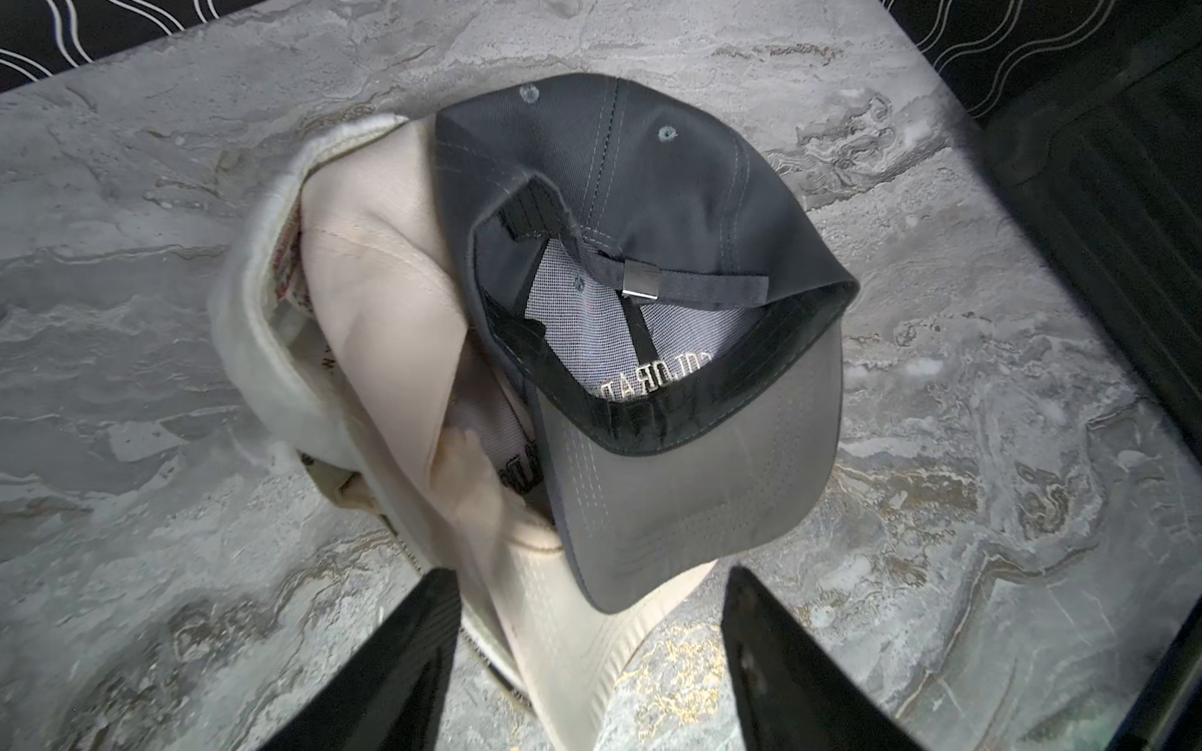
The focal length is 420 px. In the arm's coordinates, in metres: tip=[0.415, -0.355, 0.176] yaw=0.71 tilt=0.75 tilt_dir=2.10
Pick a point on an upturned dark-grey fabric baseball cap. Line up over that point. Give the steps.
Upturned dark-grey fabric baseball cap: pixel (650, 161)
Spot straight below the gripper: (562, 546)
Gap right in the image ~ 0.040 m
Gap up in the image ~ 0.160 m
Image right, in the arm's axes = (cos(yaw), sin(yaw)) = (cos(0.71), sin(0.71)) = (0.758, 0.652)
Image up, in the arm's axes = (-sin(yaw), cos(yaw)) = (-0.652, 0.758)
Move = gap right * image right + gap up * image up = 0.040 * (0.758, 0.652) + 0.160 * (-0.652, 0.758) = (-0.074, 0.147) m
Target = tip + move = (0.415, -0.355) + (-0.074, 0.147) = (0.341, -0.208) m
Length of the move = sqrt((-0.074)**2 + 0.147**2) = 0.165 m
Already lined up (within 0.02 m)? 0.165 >= 0.02, so no
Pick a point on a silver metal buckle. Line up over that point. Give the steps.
Silver metal buckle: pixel (637, 283)
Spot straight below the gripper: (562, 546)
Gap right in the image ~ 0.043 m
Gap up in the image ~ 0.120 m
Image right, in the arm's axes = (cos(yaw), sin(yaw)) = (cos(0.71), sin(0.71)) = (0.758, 0.652)
Image up, in the arm's axes = (-sin(yaw), cos(yaw)) = (-0.652, 0.758)
Move = gap right * image right + gap up * image up = 0.043 * (0.758, 0.652) + 0.120 * (-0.652, 0.758) = (-0.046, 0.119) m
Target = tip + move = (0.415, -0.355) + (-0.046, 0.119) = (0.369, -0.236) m
Length of the move = sqrt((-0.046)**2 + 0.119**2) = 0.128 m
Already lined up (within 0.02 m)? 0.128 >= 0.02, so no
